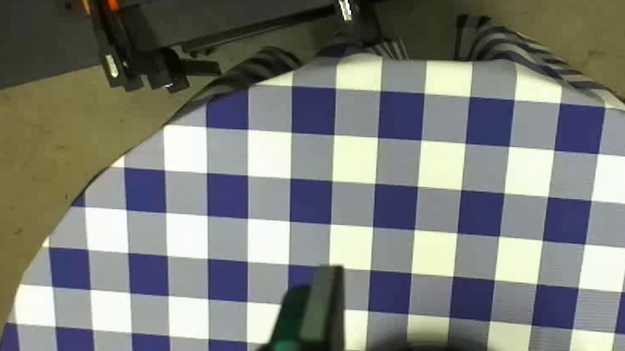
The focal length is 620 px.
Operator: does the point at (263,160) sit further than 110 centimetres away from the lens
(yes/no)
Robot: No
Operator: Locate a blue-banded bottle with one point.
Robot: Not in frame
Operator: Which is nearer to the camera, would you say: the point at (42,187) or the table @ (435,193)?
Robot: The table @ (435,193)
